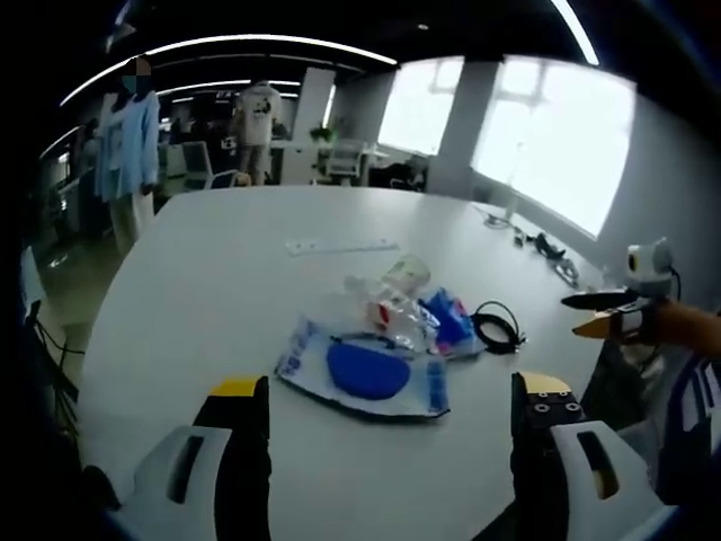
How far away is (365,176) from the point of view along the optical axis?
2.988 meters

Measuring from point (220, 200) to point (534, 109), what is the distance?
2.891m

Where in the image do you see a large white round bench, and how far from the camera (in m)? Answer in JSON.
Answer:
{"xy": [225, 293], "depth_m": 0.346}

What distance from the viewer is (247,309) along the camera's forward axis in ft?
1.095

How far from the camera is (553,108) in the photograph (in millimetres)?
1522

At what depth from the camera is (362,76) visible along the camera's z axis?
408.6 cm

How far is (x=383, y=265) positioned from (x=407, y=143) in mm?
3707

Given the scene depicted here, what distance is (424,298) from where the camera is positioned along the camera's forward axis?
17.88 inches

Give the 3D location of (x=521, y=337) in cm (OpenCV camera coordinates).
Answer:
(28.4, 12.5, 42.5)

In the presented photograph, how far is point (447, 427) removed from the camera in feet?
0.810

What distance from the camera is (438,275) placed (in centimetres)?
56.0

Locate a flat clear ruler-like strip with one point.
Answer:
(340, 245)

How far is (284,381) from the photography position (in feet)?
0.837

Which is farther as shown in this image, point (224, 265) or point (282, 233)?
point (282, 233)

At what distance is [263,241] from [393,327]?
37.7cm

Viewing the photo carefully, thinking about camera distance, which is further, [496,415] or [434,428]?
[496,415]

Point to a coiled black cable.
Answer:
[498,327]

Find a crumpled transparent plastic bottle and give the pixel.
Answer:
[394,295]

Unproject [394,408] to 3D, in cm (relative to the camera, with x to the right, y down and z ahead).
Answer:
(1.3, 15.2, 24.7)

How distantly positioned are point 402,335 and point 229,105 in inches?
130.77

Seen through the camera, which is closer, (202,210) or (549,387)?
(549,387)
